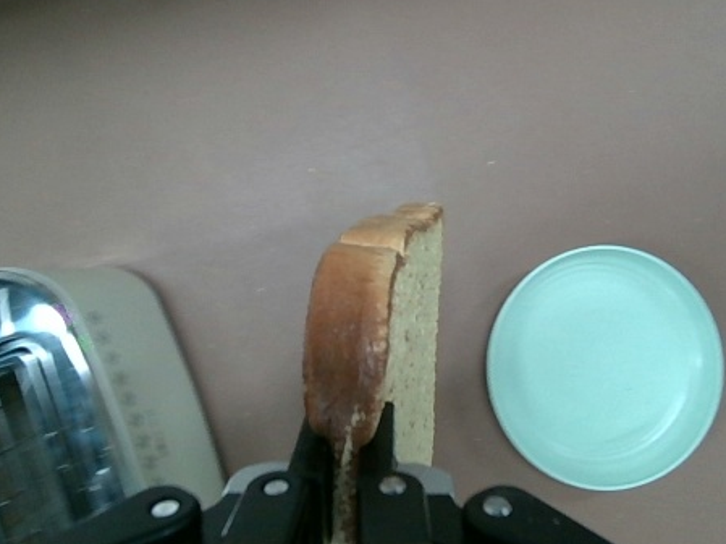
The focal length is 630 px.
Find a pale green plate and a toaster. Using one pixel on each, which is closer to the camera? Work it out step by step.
Pale green plate: pixel (603, 350), depth ≈ 53.5 cm
Toaster: pixel (33, 395), depth ≈ 33.7 cm
Depths: 33.7 < 53.5
Answer: toaster
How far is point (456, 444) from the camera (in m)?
0.53
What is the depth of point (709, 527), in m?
0.53
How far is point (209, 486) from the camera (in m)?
0.46
